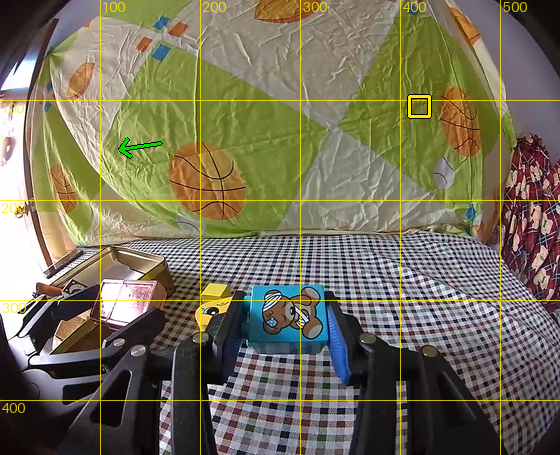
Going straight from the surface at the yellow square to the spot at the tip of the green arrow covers 62.1 cm.
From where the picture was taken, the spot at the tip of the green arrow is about 34.0 cm away.
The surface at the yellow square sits 29.0 cm from the camera.
